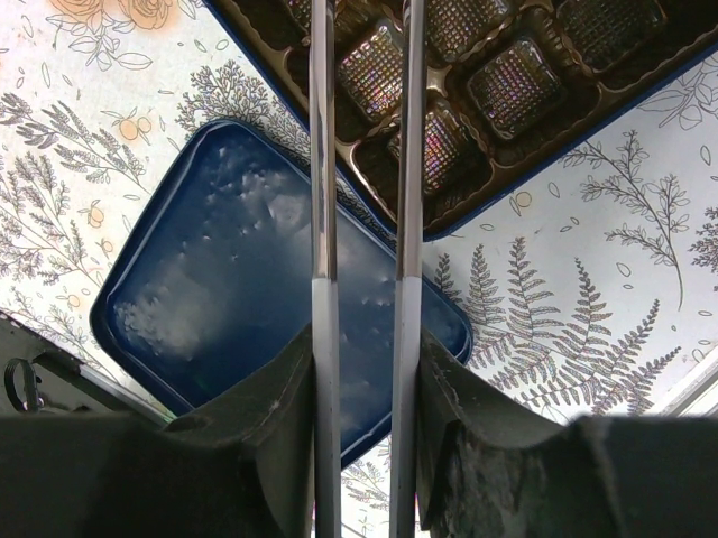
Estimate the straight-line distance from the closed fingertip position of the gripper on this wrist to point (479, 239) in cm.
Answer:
11.4

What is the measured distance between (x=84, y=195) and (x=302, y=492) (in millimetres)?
265

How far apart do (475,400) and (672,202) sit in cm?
18.3

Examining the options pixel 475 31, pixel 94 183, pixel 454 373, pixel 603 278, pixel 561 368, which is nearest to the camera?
pixel 454 373

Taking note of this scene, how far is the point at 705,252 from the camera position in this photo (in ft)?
0.711

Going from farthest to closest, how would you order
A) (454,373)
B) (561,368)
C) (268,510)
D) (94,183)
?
(94,183) → (561,368) → (454,373) → (268,510)

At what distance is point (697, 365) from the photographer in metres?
0.235

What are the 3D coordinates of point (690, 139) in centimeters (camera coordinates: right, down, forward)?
(14.2, -5.5, 20.3)

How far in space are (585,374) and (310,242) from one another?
0.162 metres

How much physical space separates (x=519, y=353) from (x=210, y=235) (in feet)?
0.601

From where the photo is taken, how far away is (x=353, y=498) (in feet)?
1.051

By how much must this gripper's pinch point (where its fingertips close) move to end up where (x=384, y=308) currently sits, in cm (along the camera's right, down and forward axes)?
(1.1, 0.2, 11.6)

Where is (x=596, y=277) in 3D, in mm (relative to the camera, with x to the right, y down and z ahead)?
(116, 4, 233)

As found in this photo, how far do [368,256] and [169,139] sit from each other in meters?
0.126

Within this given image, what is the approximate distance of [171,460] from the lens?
0.042 m

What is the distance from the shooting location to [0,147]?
0.974 ft

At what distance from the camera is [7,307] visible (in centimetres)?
34.4

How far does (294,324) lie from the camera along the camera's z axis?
284 millimetres

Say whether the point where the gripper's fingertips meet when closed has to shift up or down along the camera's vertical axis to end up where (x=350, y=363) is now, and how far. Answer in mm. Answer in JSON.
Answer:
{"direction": "down", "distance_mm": 35}

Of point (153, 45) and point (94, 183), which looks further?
point (94, 183)

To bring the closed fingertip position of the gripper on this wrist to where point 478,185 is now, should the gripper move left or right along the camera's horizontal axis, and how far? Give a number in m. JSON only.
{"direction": "right", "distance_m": 0.043}

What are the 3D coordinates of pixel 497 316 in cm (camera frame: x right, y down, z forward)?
(7.3, 2.5, 25.3)

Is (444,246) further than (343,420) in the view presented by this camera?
No

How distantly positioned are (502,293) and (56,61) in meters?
0.271

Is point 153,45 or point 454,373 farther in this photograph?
point 153,45

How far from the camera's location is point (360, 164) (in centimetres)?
19.1

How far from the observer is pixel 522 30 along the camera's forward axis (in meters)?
0.201
